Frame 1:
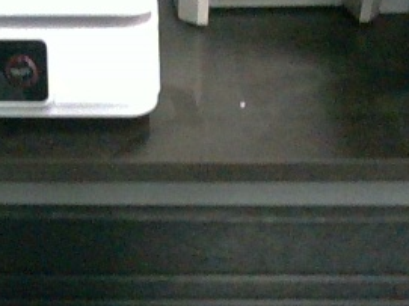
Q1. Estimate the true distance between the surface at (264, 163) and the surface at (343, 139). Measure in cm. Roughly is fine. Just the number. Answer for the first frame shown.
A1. 6

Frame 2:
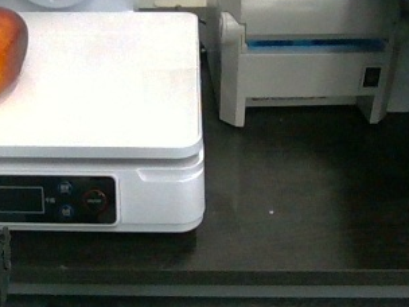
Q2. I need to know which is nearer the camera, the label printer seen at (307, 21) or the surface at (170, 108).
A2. surface at (170, 108)

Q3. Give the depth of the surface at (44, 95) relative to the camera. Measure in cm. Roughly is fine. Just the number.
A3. 43

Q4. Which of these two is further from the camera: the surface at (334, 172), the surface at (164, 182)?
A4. surface at (334, 172)

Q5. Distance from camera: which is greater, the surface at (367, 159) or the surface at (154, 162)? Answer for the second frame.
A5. surface at (367, 159)

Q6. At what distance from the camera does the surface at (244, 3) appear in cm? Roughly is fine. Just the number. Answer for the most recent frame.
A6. 50

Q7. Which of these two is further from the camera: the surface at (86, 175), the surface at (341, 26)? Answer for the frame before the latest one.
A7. surface at (341, 26)

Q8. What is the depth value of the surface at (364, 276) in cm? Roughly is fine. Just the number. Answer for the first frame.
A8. 41

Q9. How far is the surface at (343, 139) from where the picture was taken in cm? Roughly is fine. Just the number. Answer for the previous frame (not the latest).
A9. 38

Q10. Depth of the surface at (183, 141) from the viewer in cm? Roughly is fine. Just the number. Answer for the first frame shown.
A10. 37

